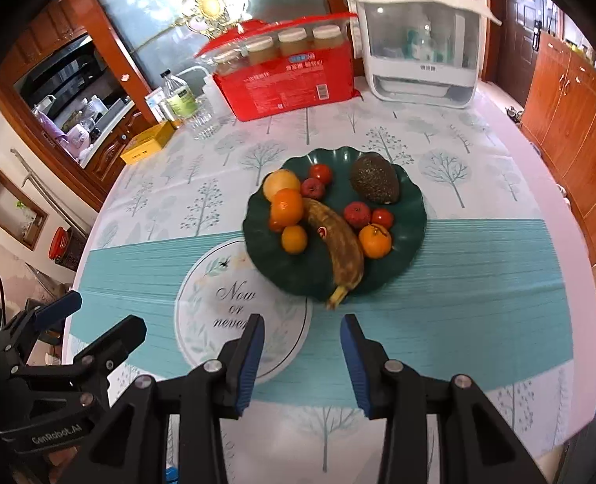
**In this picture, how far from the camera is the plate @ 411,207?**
About 0.284 m.

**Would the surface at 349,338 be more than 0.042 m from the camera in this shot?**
Yes.

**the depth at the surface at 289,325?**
About 0.269 m.

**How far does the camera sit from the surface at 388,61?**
About 0.349 m.

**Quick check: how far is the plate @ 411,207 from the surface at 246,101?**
About 0.417 m.

